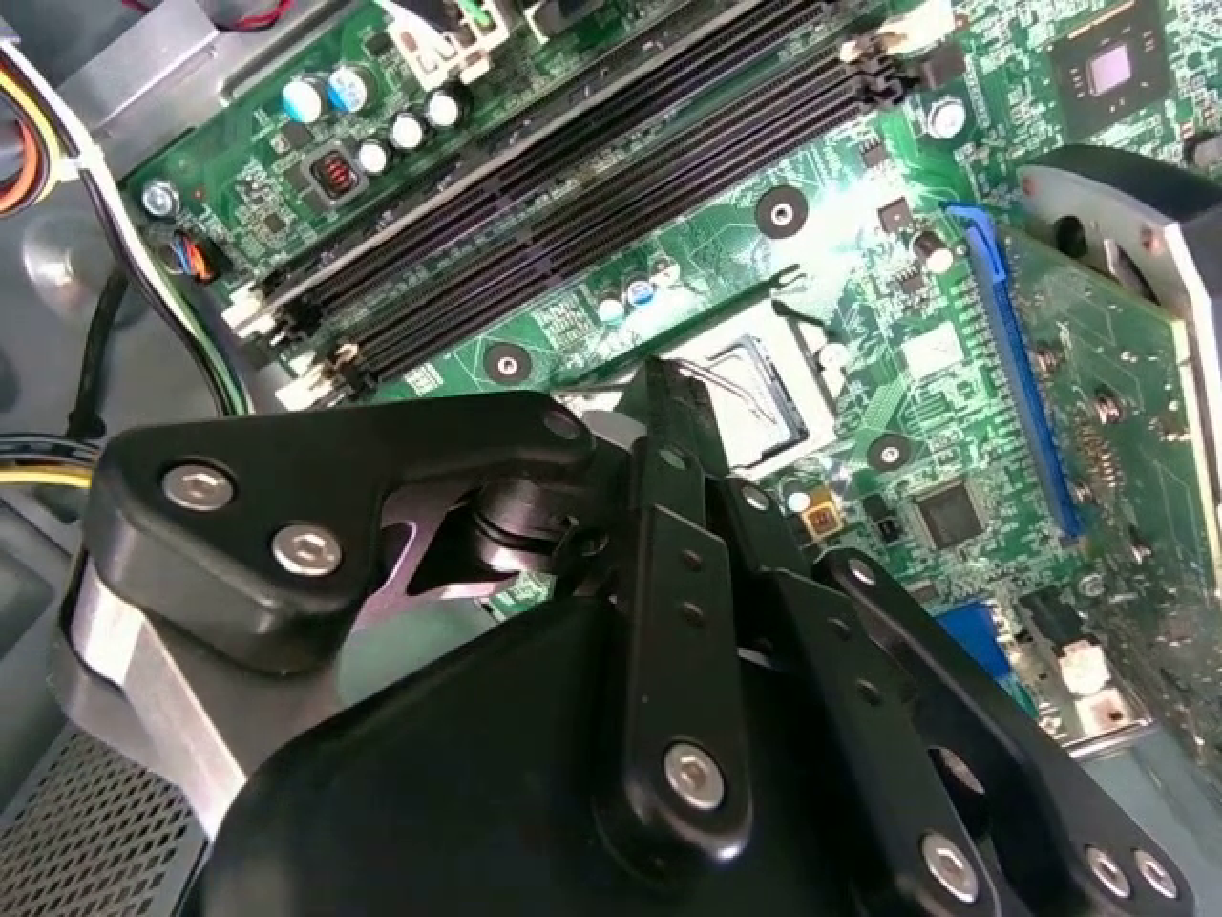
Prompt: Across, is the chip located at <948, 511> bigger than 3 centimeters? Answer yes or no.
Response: no

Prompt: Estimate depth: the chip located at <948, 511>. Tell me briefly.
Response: It's 21.8 centimeters away.

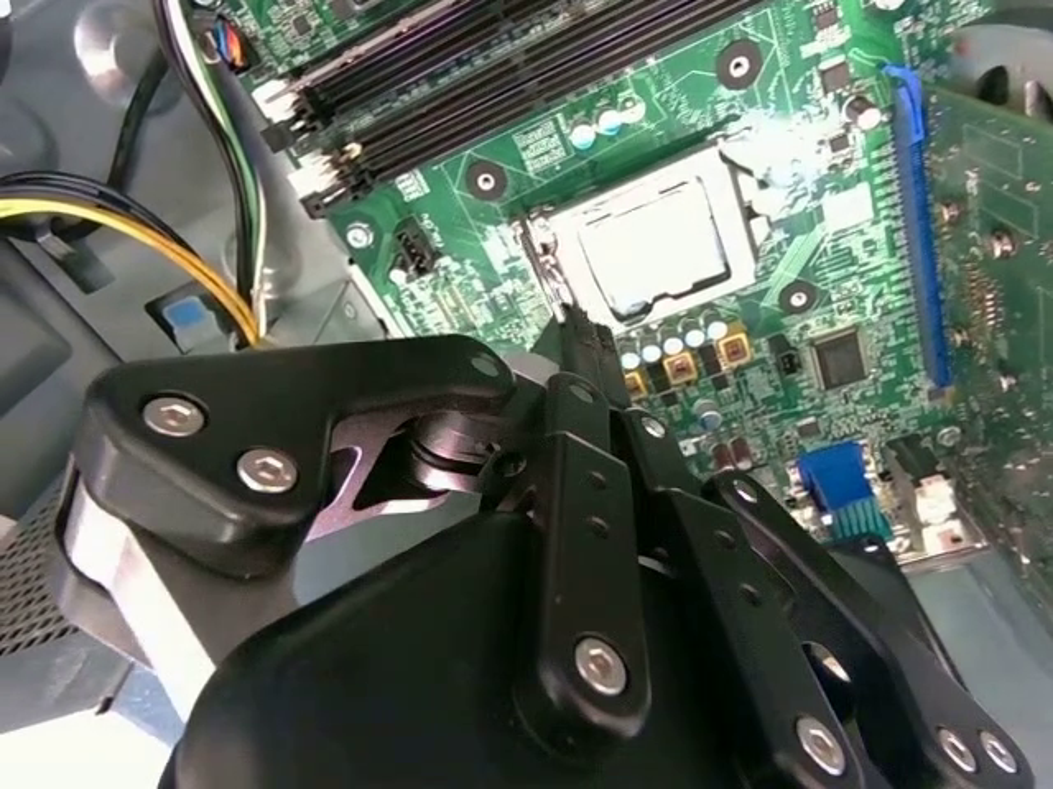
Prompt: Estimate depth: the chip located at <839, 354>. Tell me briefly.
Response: It's 22.0 centimeters away.

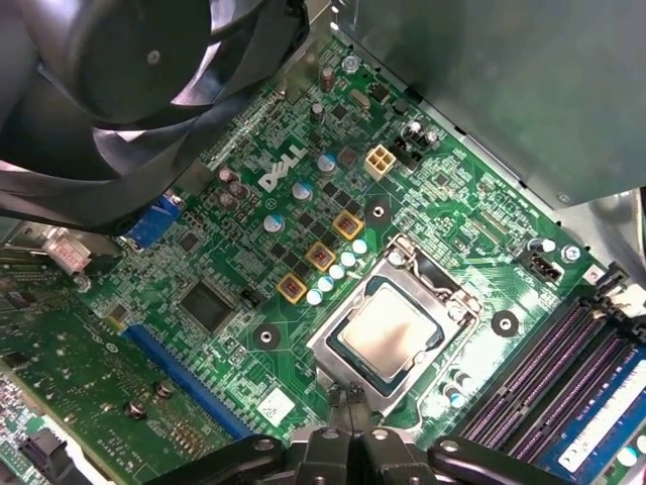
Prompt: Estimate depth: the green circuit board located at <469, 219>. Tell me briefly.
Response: It's 18.2 centimeters away.

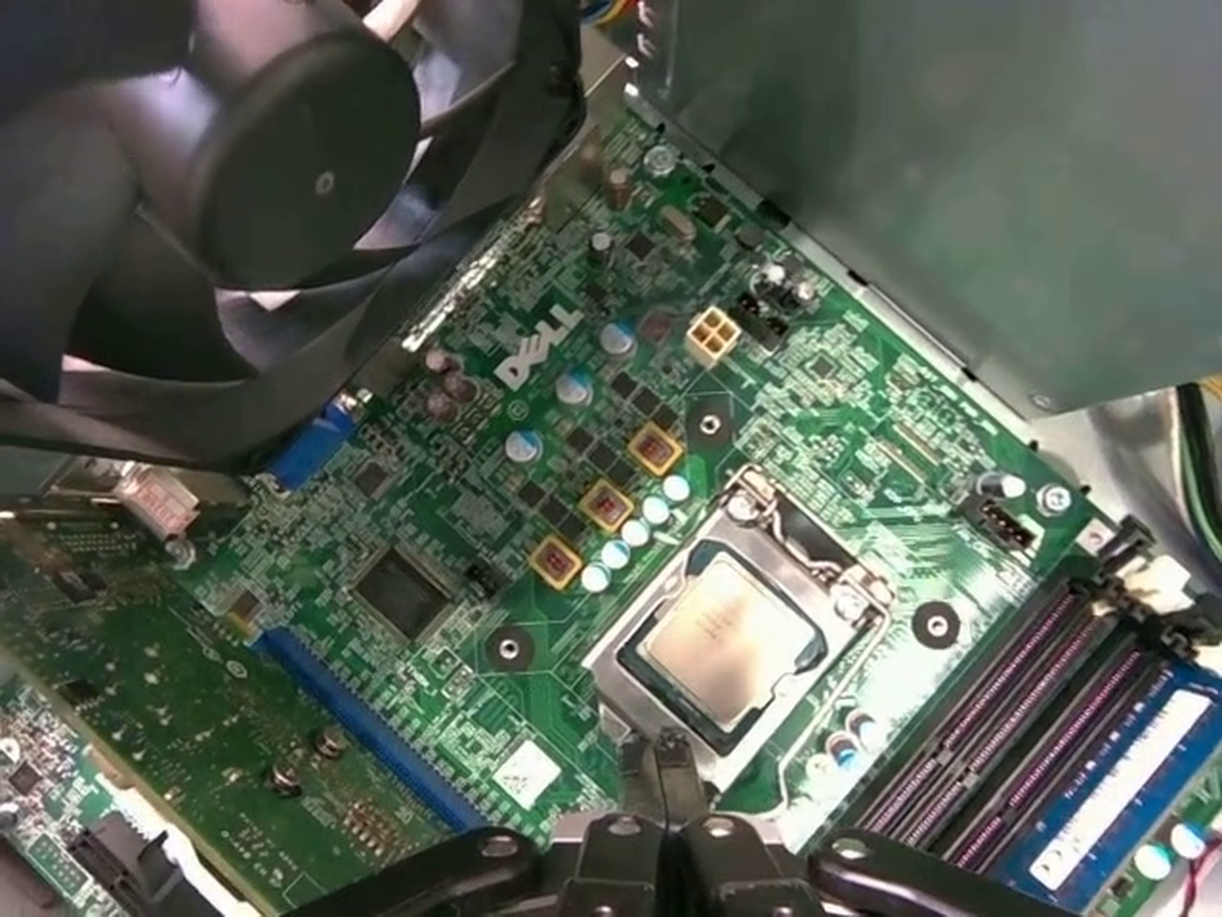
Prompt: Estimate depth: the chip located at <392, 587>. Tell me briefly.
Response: It's 18.9 centimeters away.

